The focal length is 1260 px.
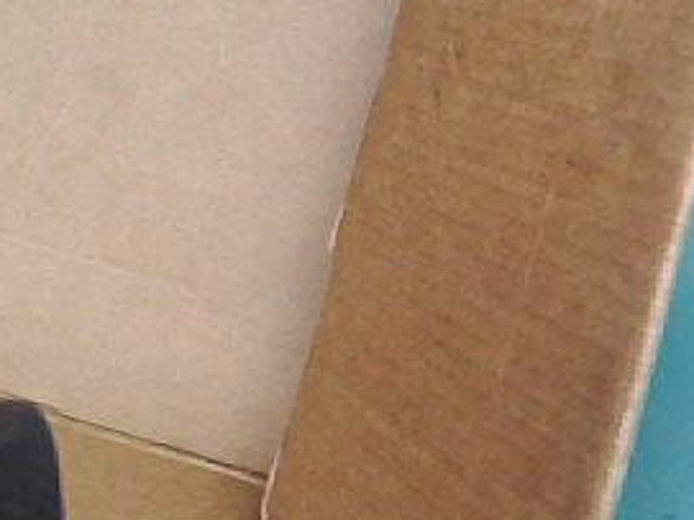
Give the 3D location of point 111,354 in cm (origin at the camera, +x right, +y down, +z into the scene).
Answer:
(-5.5, 2.2, 31.2)

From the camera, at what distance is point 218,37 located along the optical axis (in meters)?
0.304

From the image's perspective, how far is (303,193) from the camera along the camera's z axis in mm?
301

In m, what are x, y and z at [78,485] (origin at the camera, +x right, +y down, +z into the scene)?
(-0.055, 0.047, 0.280)

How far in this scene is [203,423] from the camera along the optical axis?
0.308m

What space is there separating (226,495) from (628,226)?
0.138 m

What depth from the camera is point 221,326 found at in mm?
306

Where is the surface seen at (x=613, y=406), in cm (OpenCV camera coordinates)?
(3.8, 2.1, 17.8)

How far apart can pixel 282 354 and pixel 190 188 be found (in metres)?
0.045

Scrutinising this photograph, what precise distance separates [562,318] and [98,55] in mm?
160

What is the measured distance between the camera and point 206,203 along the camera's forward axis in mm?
306

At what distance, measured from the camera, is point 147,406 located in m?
0.311

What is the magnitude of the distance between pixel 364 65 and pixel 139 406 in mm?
96

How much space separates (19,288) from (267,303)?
0.060 metres

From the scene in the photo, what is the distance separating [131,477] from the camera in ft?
0.952

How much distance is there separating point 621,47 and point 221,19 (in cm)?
13.6

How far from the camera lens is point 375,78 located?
0.973ft

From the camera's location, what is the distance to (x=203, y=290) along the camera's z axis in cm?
30.7
